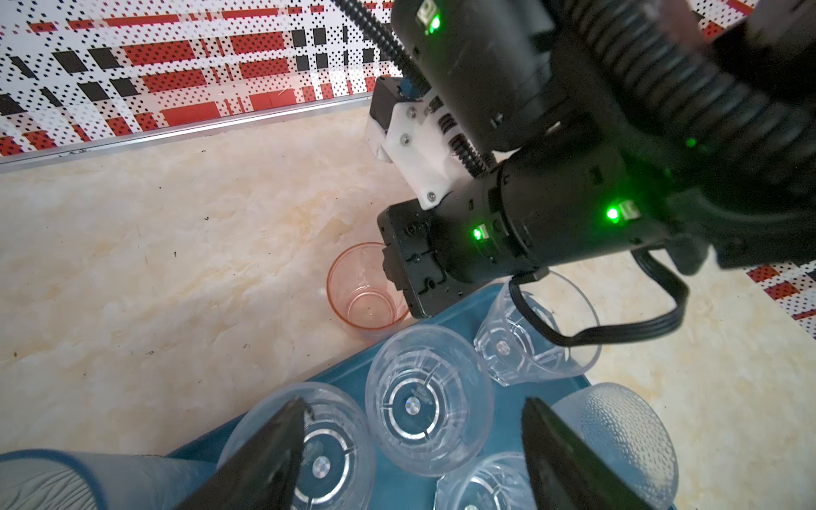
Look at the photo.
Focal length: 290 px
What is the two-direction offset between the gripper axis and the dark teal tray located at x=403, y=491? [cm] left 0.7; down 17.9
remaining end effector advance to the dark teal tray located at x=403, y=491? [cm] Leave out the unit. 6.3
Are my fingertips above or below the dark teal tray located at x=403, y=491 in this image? above
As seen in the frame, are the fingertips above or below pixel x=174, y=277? below
